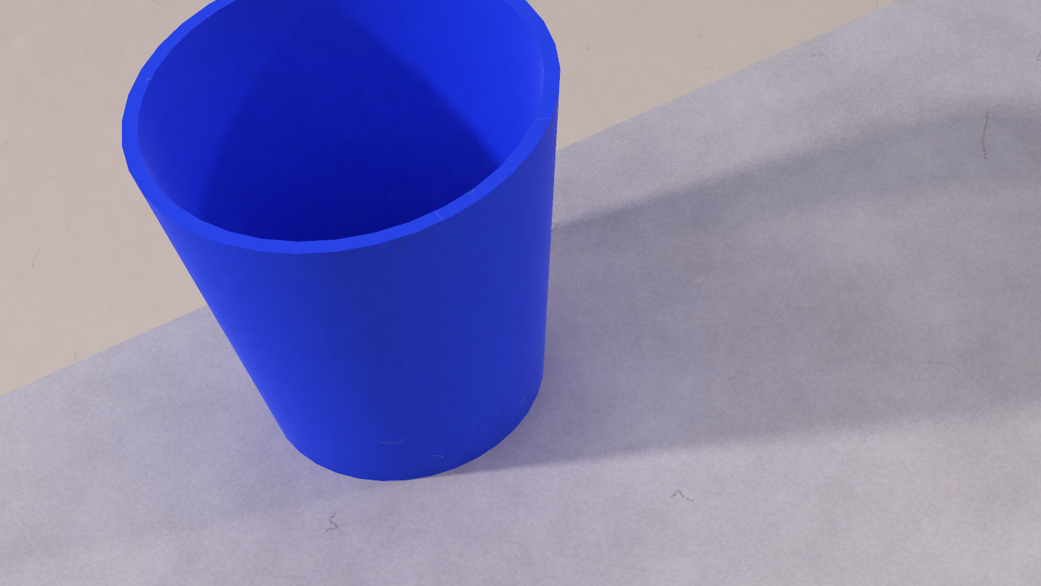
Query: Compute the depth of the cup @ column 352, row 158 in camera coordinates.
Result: I'd say 49.2 centimetres.
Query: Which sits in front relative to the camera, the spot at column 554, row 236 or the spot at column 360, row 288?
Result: The nearer one is the spot at column 360, row 288.
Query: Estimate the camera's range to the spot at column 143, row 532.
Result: The camera is 47.5 centimetres from the spot at column 143, row 532.
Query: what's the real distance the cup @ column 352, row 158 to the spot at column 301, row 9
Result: About 3.7 centimetres, straight-line.
